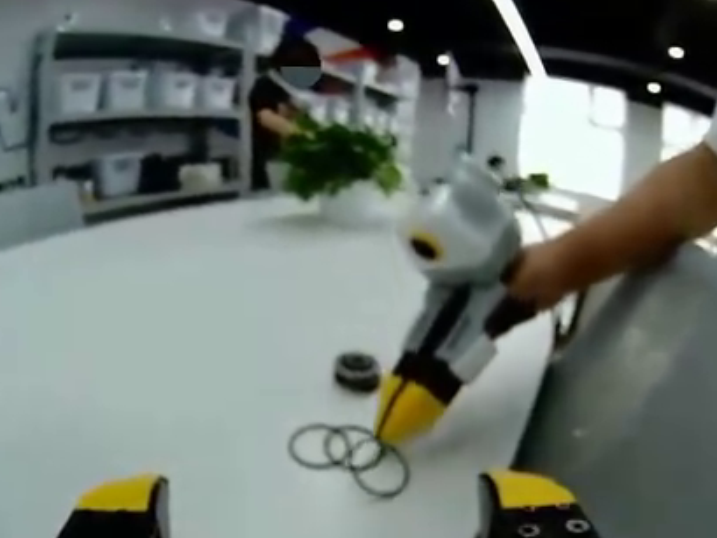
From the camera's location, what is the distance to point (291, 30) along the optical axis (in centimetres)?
318.3

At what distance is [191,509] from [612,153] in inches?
213.08

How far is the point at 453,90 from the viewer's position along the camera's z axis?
2.081 metres

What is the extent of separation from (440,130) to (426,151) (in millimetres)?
377

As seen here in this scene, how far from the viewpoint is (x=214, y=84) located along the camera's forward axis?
2187 mm

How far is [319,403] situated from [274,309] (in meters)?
0.197

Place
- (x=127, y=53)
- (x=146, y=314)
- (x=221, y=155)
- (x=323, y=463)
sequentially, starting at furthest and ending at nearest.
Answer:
(x=221, y=155) → (x=127, y=53) → (x=146, y=314) → (x=323, y=463)

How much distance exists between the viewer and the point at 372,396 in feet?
1.009

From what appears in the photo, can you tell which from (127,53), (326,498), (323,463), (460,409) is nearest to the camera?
(326,498)

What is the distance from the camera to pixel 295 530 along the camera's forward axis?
17.4 cm

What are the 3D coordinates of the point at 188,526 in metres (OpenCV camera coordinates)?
(-0.095, 0.148, 0.161)

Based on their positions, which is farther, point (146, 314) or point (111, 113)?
point (111, 113)

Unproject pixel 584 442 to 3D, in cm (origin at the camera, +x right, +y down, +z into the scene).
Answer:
(19.2, 13.5, 24.3)

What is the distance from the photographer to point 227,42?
2.128 meters

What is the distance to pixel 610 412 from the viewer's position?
24.1 cm

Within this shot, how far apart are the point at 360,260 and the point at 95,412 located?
0.533 meters

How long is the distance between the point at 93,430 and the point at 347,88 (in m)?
4.044

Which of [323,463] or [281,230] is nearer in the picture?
[323,463]

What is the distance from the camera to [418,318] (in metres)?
0.292

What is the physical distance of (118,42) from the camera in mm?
1673

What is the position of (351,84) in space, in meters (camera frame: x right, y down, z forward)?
(-0.029, -1.961, 3.632)

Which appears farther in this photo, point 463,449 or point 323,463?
point 463,449

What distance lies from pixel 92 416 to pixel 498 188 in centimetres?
35.5
